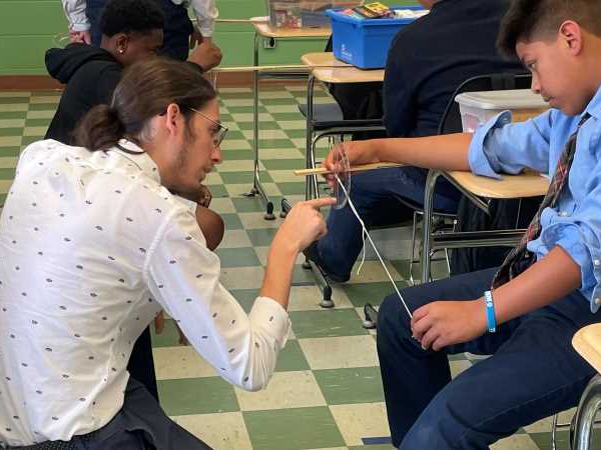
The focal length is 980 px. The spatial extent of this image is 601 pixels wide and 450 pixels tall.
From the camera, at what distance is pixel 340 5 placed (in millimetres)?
4496

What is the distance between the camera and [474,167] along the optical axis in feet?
7.21

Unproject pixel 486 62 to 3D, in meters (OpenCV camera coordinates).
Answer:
(0.54, -0.47, 2.84)

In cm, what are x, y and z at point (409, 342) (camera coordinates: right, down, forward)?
(22, 24, 202)

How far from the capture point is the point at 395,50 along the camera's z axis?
2900mm

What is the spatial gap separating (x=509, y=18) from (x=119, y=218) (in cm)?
86

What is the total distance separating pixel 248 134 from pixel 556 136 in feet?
12.4

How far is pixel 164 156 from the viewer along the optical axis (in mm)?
1569

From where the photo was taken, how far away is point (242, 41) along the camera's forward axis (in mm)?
7062

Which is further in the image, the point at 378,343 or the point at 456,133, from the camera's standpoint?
the point at 456,133

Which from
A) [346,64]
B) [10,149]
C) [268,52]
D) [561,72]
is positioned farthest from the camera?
[268,52]

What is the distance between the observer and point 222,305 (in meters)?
1.47

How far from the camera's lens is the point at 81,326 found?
1.46 metres

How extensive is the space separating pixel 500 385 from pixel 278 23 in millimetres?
3038

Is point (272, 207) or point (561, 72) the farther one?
point (272, 207)

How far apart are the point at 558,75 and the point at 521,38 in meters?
0.11

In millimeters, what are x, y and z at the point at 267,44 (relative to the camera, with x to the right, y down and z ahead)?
(-236, -1313, 7109)

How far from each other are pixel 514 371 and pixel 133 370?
73 cm

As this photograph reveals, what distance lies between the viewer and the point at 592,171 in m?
1.71

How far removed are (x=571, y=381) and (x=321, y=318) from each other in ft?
5.23

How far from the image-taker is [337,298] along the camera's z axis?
338cm

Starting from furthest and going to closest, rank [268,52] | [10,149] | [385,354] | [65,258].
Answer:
[268,52], [10,149], [385,354], [65,258]

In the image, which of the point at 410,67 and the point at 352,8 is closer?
the point at 410,67
